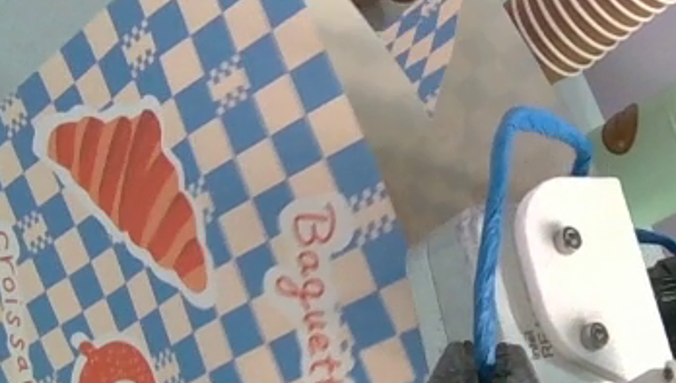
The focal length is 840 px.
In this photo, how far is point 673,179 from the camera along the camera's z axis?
2.210 feet

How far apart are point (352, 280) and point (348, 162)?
0.094 feet

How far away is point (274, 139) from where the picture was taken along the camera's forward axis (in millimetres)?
220

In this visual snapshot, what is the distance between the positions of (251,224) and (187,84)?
0.043 m

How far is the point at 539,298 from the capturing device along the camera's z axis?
0.152 m

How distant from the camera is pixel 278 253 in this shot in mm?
220

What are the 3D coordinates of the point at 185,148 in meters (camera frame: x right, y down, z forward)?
(-0.040, -0.011, 0.239)

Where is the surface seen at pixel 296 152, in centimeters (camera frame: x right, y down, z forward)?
(-0.9, -0.9, 21.6)

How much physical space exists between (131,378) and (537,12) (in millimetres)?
490

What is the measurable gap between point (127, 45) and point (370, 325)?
0.359ft

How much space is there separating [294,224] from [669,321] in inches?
4.16

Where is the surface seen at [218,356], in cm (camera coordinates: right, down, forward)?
(-3.1, 4.5, 23.3)

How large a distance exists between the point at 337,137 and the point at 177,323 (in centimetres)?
7.5

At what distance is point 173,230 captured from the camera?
0.243 meters

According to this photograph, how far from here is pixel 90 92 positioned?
0.860 feet

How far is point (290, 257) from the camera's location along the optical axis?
0.217 meters

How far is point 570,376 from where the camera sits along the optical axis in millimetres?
151

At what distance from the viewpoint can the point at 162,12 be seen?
0.798 feet
